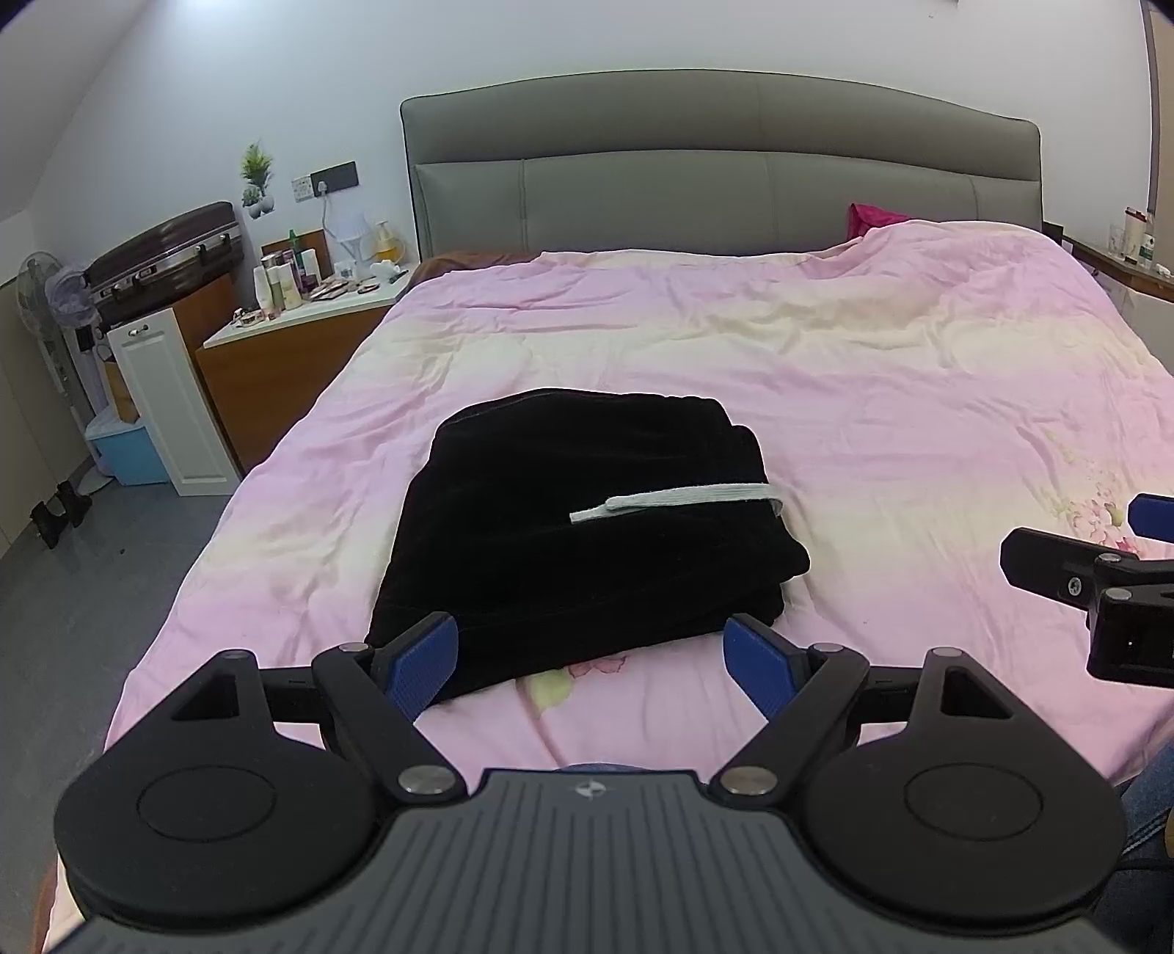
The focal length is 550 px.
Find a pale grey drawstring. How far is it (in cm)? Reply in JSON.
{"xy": [676, 501], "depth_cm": 41.0}
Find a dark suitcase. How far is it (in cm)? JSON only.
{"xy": [166, 253], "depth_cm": 116.4}
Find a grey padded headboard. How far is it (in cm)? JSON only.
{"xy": [720, 175], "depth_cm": 118.4}
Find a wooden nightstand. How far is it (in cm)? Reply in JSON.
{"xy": [293, 360], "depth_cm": 130.0}
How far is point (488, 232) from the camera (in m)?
1.296
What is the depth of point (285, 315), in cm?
128.2
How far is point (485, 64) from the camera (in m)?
1.190
